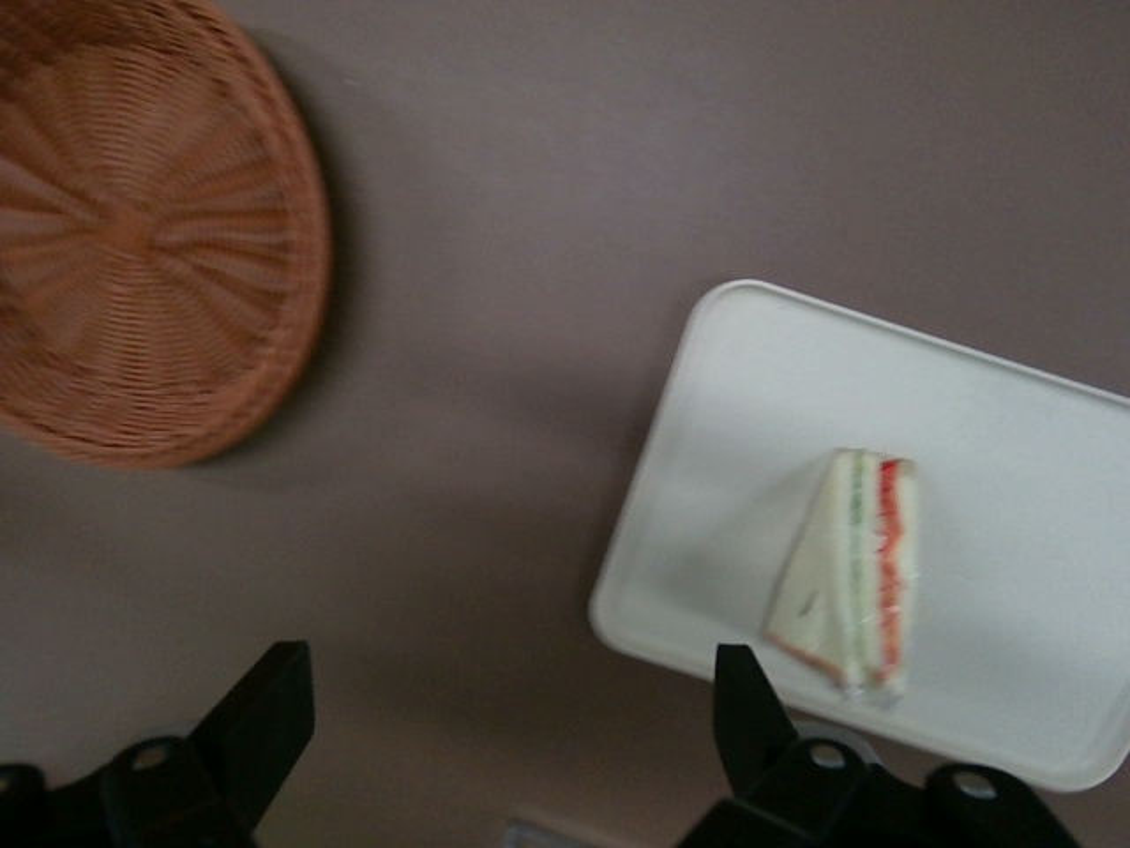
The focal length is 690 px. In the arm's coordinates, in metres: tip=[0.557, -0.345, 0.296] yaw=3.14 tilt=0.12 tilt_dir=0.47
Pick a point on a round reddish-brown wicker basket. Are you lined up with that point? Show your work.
Round reddish-brown wicker basket: at (166, 228)
Where the gripper would land: (594, 415)
Error right in the image ≈ -0.269 m
Error up in the image ≈ 0.122 m
Image right, in the arm's axes = (cos(yaw), sin(yaw)) = (cos(3.14), sin(3.14)) = (-1.000, 0.002)
Image up, in the arm's axes = (-sin(yaw), cos(yaw)) = (-0.002, -1.000)
Move = error right × image right + error up × image up = -0.269 × (-1.000, 0.002) + 0.122 × (-0.002, -1.000) = (0.269, -0.123) m
Target = tip + move = (0.557, -0.345) + (0.269, -0.123) = (0.826, -0.468) m
Distance to move = √(0.269² + (-0.123)²) = 0.296 m
Lined up (within 0.02 m)? 0.296 ≥ 0.02, so no
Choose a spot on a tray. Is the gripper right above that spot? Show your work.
Tray: at (786, 378)
Where the gripper would land: (594, 415)
Error right in the image ≈ 0.121 m
Error up in the image ≈ 0.024 m
Image right, in the arm's axes = (cos(yaw), sin(yaw)) = (cos(3.14), sin(3.14)) = (-1.000, 0.002)
Image up, in the arm's axes = (-sin(yaw), cos(yaw)) = (-0.002, -1.000)
Move = error right × image right + error up × image up = 0.121 × (-1.000, 0.002) + 0.024 × (-0.002, -1.000) = (-0.121, -0.024) m
Target = tip + move = (0.557, -0.345) + (-0.121, -0.024) = (0.436, -0.369) m
Distance to move = √((-0.121)² + (-0.024)²) = 0.123 m
Lined up (within 0.02 m)? 0.123 ≥ 0.02, so no
